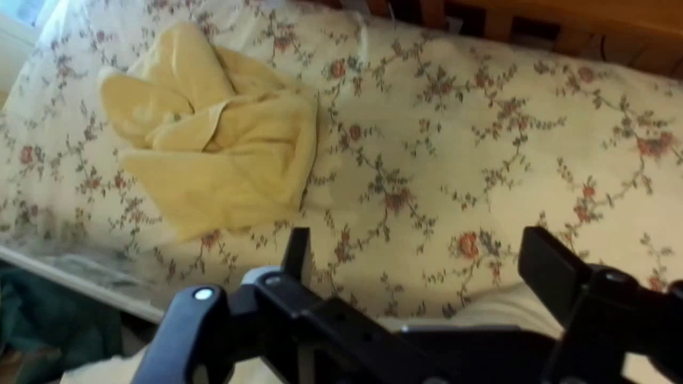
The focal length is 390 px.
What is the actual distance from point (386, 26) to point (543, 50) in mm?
240

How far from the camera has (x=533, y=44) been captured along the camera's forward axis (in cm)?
57.2

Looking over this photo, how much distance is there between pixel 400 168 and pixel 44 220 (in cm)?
72.8

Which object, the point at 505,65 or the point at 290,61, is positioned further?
the point at 290,61

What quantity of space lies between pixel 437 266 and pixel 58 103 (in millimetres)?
834

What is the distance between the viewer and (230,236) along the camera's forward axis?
669mm

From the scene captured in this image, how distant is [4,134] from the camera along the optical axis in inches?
33.97

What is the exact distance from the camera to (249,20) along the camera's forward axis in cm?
70.7

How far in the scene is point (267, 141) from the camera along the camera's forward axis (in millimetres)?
576

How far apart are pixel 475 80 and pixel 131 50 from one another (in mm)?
662

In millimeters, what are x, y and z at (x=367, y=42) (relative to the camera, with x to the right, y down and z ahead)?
(39, -245, 633)

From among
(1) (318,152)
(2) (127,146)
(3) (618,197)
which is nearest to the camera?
(3) (618,197)

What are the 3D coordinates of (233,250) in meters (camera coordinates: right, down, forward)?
(-0.186, 0.097, 0.665)

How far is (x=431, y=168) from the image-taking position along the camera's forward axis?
1.887 ft

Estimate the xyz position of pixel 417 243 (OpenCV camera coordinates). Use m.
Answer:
(0.106, 0.071, 0.566)

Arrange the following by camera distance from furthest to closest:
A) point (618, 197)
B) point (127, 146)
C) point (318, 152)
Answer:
point (127, 146) → point (318, 152) → point (618, 197)

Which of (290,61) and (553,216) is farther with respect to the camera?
(290,61)

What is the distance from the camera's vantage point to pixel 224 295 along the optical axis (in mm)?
107

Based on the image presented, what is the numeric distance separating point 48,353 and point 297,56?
0.550 m

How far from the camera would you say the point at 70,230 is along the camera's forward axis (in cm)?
77.0

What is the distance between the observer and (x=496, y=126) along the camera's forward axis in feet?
1.823

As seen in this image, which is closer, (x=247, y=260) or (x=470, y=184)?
(x=470, y=184)

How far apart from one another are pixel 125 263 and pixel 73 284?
24.8cm
